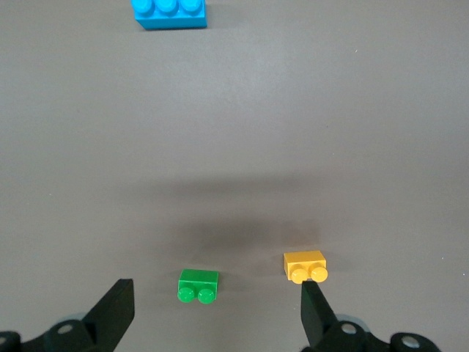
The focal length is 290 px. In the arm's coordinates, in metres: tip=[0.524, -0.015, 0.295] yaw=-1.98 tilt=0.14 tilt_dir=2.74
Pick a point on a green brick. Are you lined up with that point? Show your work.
Green brick: pixel (199, 284)
Where the gripper would land: (230, 176)
Offset right in the picture ~ -0.051 m
Offset up in the picture ~ -0.166 m
Picture right, in the arm's axes = (cos(yaw), sin(yaw)) = (cos(-1.98), sin(-1.98)) = (-0.398, -0.917)
Picture up, in the arm's axes = (-sin(yaw), cos(yaw)) = (0.917, -0.398)
Move = offset right * picture right + offset up * picture up = -0.051 * (-0.398, -0.917) + (-0.166) * (0.917, -0.398) = (-0.132, 0.113) m
Target = tip + move = (0.524, -0.015) + (-0.132, 0.113) = (0.392, 0.098) m
Length of the move = sqrt((-0.132)**2 + 0.113**2) = 0.174 m
Lined up (within 0.02 m)? 0.174 >= 0.02, so no
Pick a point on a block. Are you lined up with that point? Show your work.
Block: pixel (154, 14)
Where the gripper would land: (230, 176)
Offset right in the picture ~ -0.096 m
Offset up in the picture ~ 0.230 m
Picture right, in the arm's axes = (cos(yaw), sin(yaw)) = (cos(-1.98), sin(-1.98)) = (-0.398, -0.917)
Picture up, in the arm's axes = (-sin(yaw), cos(yaw)) = (0.917, -0.398)
Move = offset right * picture right + offset up * picture up = -0.096 * (-0.398, -0.917) + 0.230 * (0.917, -0.398) = (0.249, -0.004) m
Target = tip + move = (0.524, -0.015) + (0.249, -0.004) = (0.773, -0.019) m
Length of the move = sqrt(0.249**2 + (-0.004)**2) = 0.249 m
Lined up (within 0.02 m)? 0.249 >= 0.02, so no
